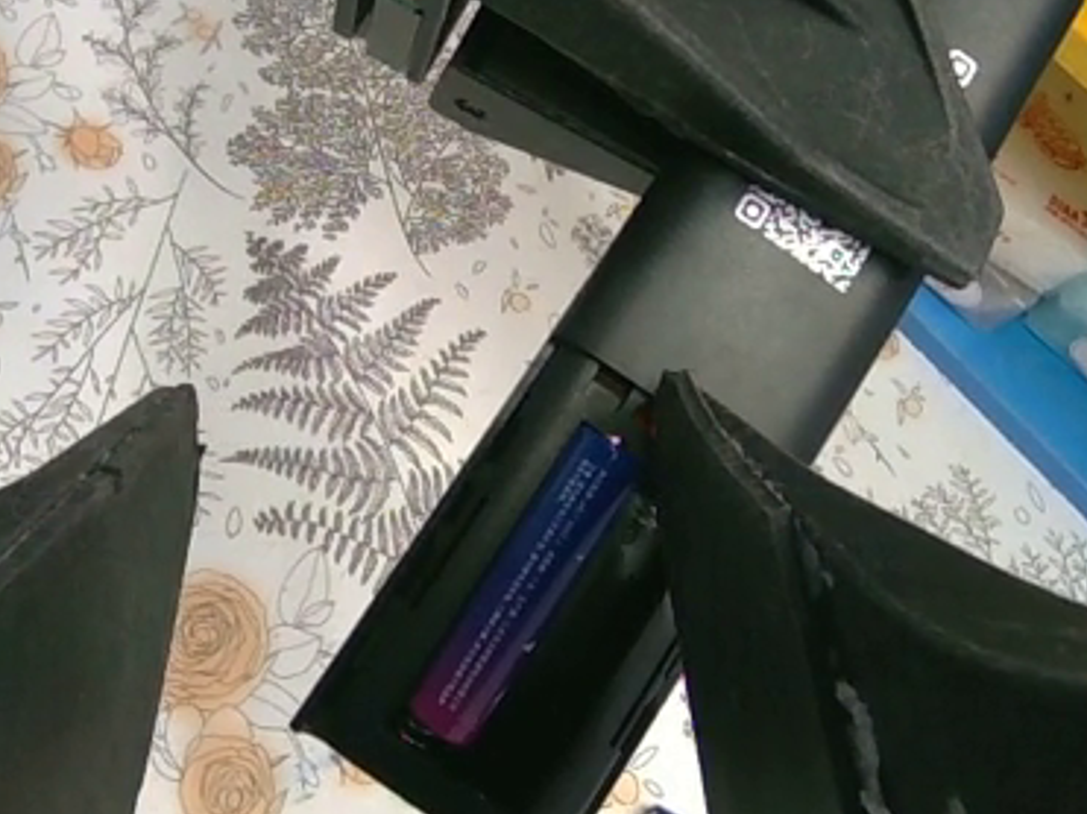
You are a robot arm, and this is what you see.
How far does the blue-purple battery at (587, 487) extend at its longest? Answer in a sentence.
I'd put the blue-purple battery at (587, 487) at 43 millimetres.
